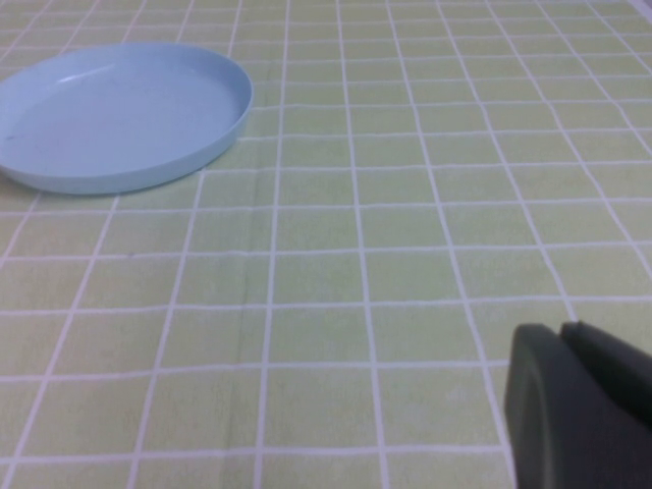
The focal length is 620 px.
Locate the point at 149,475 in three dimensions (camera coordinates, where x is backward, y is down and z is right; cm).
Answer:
(-24.2, 8.4, -6.8)

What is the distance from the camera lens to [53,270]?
1.090 feet

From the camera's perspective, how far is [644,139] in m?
0.417

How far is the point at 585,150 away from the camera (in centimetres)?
40.8

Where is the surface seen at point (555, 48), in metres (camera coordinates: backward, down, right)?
(-0.528, -0.178, 0.196)

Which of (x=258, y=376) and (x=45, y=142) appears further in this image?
(x=45, y=142)

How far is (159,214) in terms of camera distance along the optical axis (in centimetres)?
36.7

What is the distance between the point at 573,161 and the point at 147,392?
0.294m

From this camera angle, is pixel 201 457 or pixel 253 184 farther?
pixel 253 184

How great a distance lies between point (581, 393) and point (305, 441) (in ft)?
0.587

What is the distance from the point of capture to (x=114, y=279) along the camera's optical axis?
12.82 inches

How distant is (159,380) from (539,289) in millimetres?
189

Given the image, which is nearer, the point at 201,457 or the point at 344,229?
the point at 201,457

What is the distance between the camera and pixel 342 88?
0.484 m

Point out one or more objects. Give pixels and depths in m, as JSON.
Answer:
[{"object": "blue plate", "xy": [121, 113], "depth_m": 0.455}]

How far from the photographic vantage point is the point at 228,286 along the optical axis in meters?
0.320

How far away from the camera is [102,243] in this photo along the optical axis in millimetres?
347

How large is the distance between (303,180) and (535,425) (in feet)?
0.988
